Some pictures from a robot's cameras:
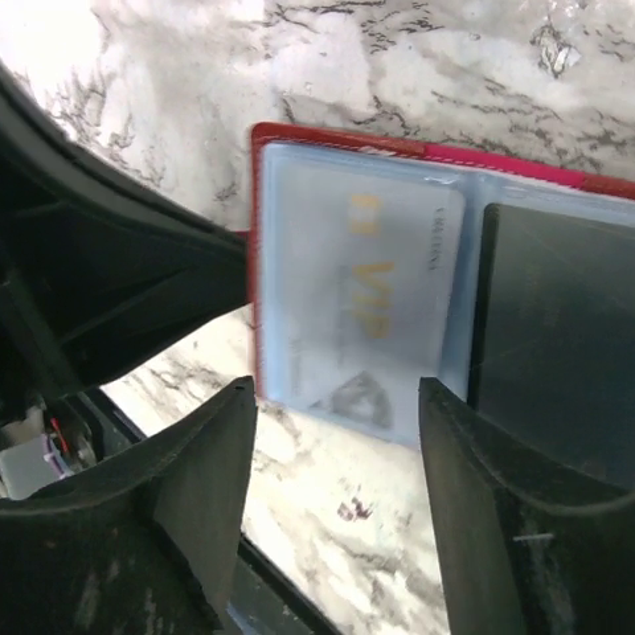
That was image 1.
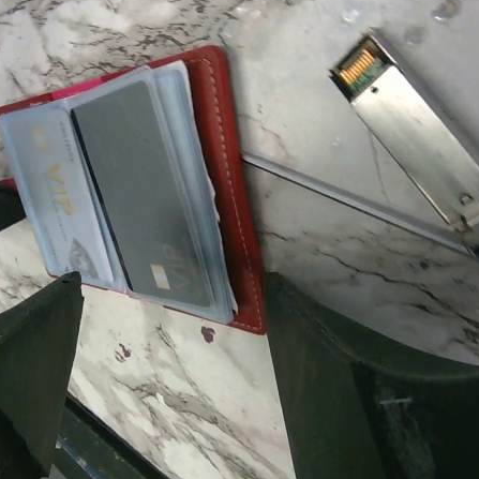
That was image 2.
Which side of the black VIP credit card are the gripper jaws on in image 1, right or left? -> Left
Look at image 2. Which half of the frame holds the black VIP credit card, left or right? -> Left
